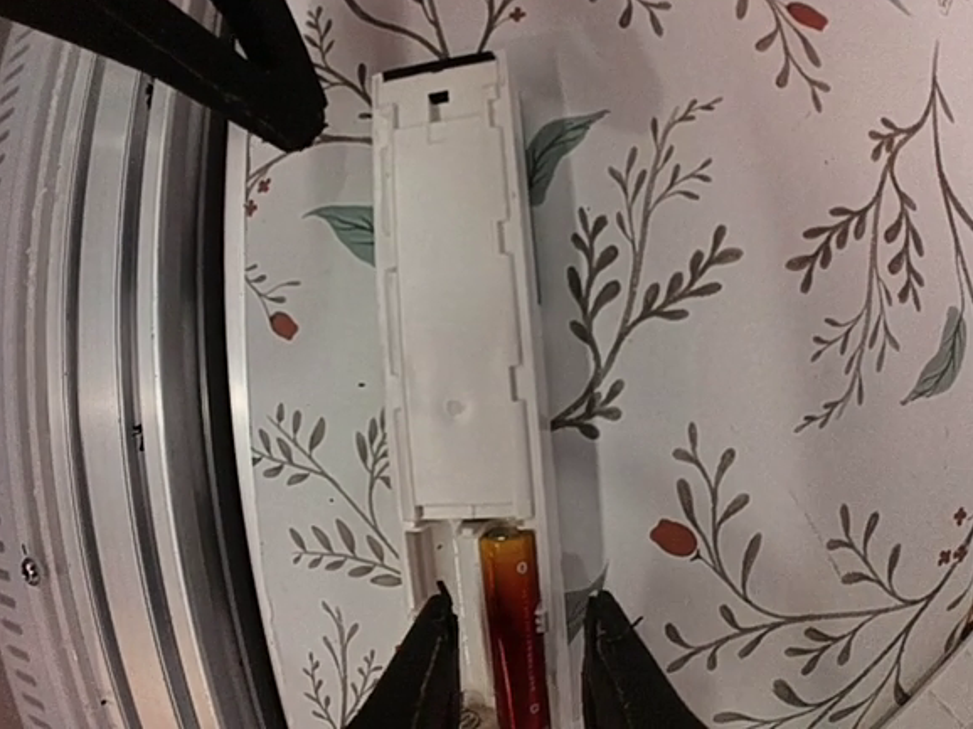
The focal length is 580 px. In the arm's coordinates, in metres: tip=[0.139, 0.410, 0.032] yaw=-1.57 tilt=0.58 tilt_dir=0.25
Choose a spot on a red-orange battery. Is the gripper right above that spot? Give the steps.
Red-orange battery: at (510, 559)
Spot straight below the gripper: (521, 608)
Error right in the image ≈ -0.002 m
Error up in the image ≈ 0.010 m
Image right, in the arm's axes = (cos(yaw), sin(yaw)) = (cos(-1.57), sin(-1.57)) = (0.001, -1.000)
Image up, in the arm's axes = (-sin(yaw), cos(yaw)) = (1.000, 0.001)
Move = error right * image right + error up * image up = -0.002 * (0.001, -1.000) + 0.010 * (1.000, 0.001) = (0.010, 0.002) m
Target = tip + move = (0.139, 0.410) + (0.010, 0.002) = (0.149, 0.412) m
Distance to move = sqrt(0.010^2 + 0.002^2) = 0.010 m
Lined up (within 0.02 m)? 0.010 < 0.02, so yes
